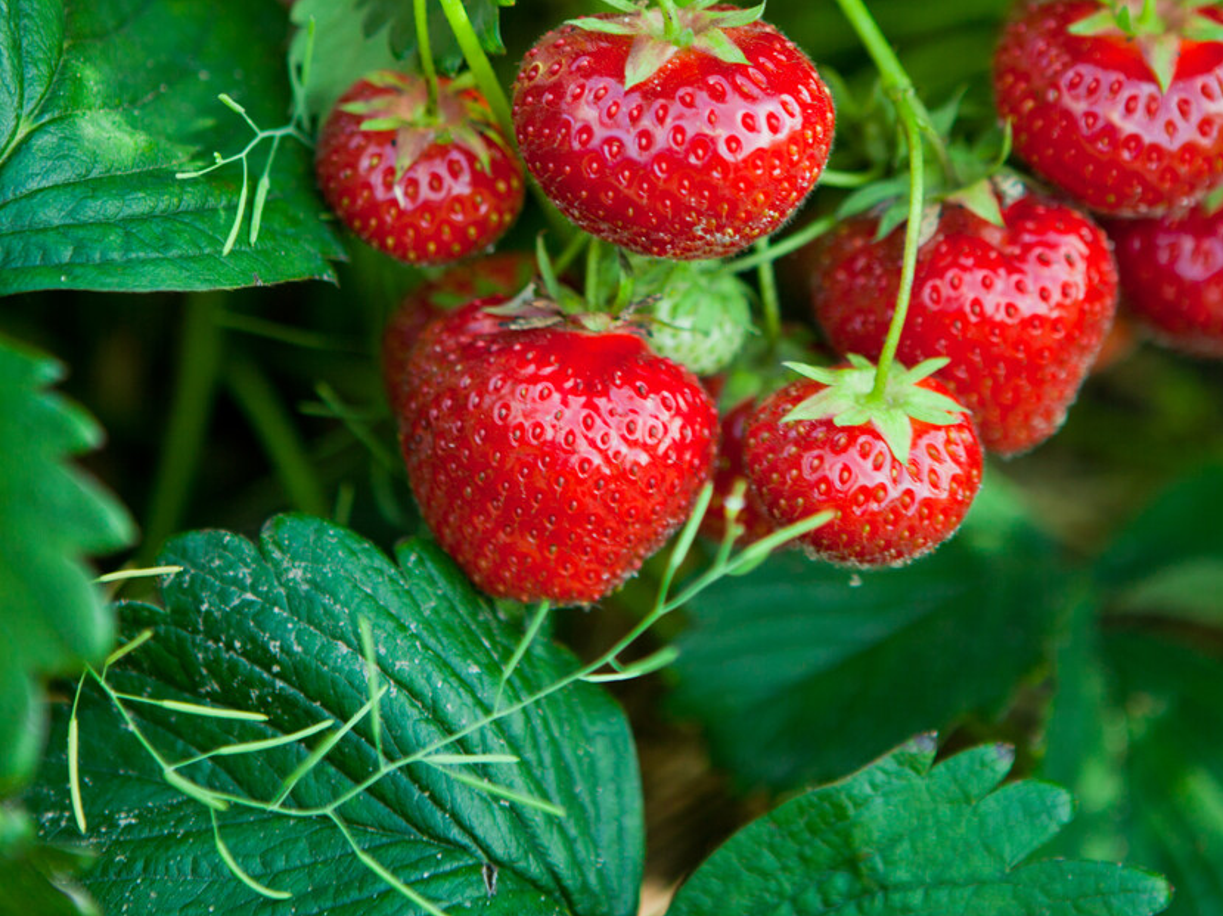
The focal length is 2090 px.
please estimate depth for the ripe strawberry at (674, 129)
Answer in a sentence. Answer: The picture puts the ripe strawberry at (674, 129) at a depth of 19.5 centimeters.
